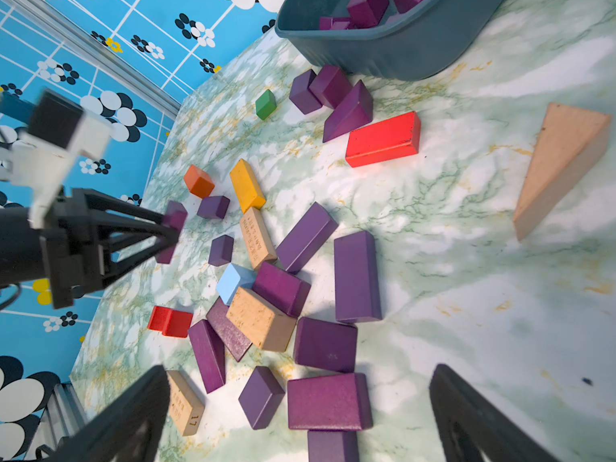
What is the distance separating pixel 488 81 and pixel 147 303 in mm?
490

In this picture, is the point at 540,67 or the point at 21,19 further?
the point at 21,19

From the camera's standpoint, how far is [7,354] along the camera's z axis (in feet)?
1.638

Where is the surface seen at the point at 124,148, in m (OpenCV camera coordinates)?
(-0.485, -0.204, 0.681)

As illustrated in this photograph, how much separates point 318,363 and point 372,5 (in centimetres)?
33.1

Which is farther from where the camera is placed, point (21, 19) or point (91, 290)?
point (21, 19)

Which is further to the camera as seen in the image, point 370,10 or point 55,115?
point 370,10

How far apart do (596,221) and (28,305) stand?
826 millimetres

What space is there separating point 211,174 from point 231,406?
0.318 metres

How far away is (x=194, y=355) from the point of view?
270 mm

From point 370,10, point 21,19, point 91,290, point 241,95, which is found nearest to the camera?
point 91,290

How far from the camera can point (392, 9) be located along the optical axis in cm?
29.8

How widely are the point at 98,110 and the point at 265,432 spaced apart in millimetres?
778

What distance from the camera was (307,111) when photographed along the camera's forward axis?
32.6 centimetres

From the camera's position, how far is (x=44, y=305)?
53.8 cm

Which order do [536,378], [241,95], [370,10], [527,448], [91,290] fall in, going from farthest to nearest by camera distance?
1. [241,95]
2. [370,10]
3. [91,290]
4. [536,378]
5. [527,448]

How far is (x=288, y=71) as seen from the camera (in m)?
0.399

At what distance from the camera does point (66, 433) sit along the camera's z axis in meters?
0.424

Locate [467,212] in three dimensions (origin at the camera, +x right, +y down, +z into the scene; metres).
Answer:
(0.102, -0.011, 0.181)

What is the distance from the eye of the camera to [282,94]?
15.15 inches

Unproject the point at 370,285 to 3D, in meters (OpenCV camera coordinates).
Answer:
(0.043, 0.035, 0.190)

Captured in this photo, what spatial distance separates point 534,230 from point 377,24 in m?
0.264

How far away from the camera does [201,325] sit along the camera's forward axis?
10.56 inches
